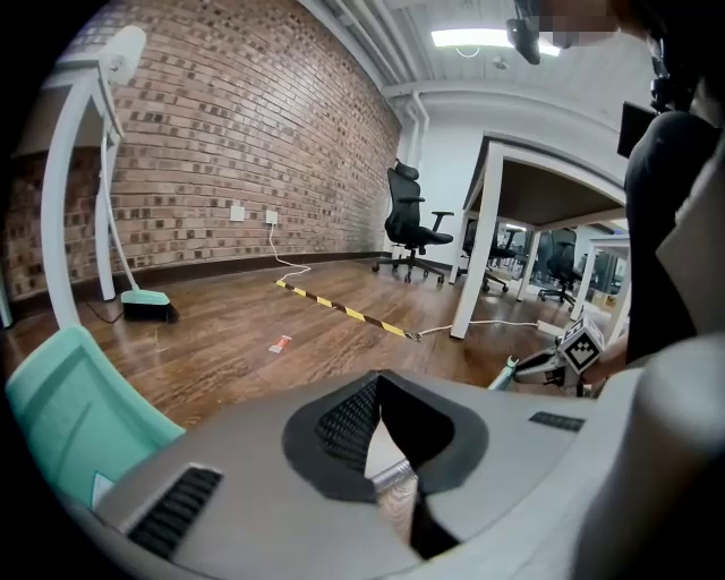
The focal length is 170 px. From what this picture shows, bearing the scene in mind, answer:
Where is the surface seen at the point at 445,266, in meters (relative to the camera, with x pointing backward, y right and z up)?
(-2.368, 1.055, 0.255)

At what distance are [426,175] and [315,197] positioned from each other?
1765mm

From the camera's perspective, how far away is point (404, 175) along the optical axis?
153.5 centimetres

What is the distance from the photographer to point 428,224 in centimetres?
235.6

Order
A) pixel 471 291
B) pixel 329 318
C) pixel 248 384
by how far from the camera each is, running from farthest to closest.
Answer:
1. pixel 329 318
2. pixel 471 291
3. pixel 248 384

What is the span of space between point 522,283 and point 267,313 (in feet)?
6.153

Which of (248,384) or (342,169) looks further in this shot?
(342,169)

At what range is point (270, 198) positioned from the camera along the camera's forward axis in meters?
0.992

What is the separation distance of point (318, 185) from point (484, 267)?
141.9 centimetres

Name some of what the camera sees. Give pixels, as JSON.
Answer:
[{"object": "pan", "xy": [68, 408]}]

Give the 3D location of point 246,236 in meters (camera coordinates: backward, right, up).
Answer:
(-0.926, -0.817, 0.310)

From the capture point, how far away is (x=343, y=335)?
522 mm

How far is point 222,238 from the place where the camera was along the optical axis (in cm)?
79.4

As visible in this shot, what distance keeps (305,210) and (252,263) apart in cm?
60.6

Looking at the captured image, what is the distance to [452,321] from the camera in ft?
2.432

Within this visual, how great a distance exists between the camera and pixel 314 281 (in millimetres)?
1008

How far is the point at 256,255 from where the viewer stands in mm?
1024

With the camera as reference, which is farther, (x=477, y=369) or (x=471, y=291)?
(x=471, y=291)
